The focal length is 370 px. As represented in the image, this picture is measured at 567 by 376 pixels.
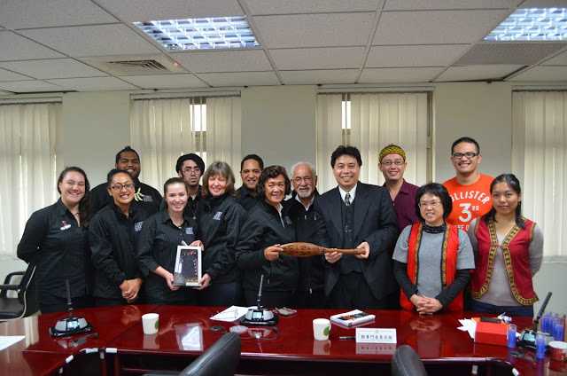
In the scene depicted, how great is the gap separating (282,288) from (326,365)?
0.78m

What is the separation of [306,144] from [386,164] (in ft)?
5.81

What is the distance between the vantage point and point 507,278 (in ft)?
7.67

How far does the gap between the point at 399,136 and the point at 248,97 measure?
6.57 ft

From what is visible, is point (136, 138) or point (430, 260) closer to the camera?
point (430, 260)

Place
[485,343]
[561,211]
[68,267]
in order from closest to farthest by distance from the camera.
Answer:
1. [485,343]
2. [68,267]
3. [561,211]

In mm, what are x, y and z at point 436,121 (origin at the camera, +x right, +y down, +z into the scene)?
(1929, -833, 4723)

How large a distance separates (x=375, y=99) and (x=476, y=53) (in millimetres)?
1436

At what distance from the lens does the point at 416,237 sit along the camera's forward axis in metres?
2.43

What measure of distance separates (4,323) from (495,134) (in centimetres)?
517

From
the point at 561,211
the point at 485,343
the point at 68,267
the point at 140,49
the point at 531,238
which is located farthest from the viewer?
the point at 561,211

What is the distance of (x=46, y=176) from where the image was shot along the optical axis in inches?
206

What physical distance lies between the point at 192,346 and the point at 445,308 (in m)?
1.55

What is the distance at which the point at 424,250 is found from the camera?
238cm

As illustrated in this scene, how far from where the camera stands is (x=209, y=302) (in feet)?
9.42

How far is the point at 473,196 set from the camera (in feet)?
9.60

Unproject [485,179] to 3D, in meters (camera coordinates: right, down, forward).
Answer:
(1.61, -0.07, 2.98)

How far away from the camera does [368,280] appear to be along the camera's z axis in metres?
2.56

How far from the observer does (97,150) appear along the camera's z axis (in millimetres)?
5105

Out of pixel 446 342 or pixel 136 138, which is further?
pixel 136 138

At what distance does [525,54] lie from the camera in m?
3.59

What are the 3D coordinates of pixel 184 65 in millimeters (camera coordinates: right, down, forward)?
(-1022, -1269, 3869)
